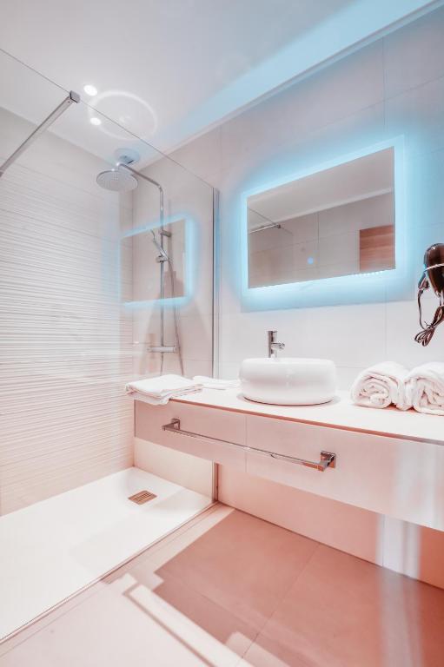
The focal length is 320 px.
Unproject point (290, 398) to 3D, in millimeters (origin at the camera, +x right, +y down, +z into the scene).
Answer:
(238, 224, 1094)

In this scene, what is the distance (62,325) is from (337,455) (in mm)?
1605

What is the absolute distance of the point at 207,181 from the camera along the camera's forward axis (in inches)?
79.0

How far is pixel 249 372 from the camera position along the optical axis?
1163 mm

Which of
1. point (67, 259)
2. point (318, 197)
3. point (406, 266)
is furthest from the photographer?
point (67, 259)

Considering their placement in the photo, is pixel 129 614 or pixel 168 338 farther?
pixel 168 338

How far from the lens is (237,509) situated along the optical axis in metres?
1.78

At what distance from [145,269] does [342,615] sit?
74.3 inches

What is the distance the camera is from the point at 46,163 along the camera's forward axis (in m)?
1.72

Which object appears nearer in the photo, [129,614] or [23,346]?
[129,614]

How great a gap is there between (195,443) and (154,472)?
1062 mm

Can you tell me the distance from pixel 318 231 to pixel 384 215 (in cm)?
29

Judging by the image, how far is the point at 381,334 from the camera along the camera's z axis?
136cm

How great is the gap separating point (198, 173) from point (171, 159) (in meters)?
0.19

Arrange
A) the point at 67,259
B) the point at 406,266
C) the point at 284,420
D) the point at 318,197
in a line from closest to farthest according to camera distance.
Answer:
the point at 284,420 → the point at 406,266 → the point at 318,197 → the point at 67,259

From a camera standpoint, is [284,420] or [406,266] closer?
[284,420]

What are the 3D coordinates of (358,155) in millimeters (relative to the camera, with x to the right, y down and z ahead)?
(620, -812, 1434)

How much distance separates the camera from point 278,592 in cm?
123

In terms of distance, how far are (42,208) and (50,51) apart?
723 mm

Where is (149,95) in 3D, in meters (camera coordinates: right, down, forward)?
(-0.41, -1.34, 1.78)

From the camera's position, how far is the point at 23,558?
1.39m

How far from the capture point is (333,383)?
45.1 inches

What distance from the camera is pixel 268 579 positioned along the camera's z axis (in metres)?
1.30
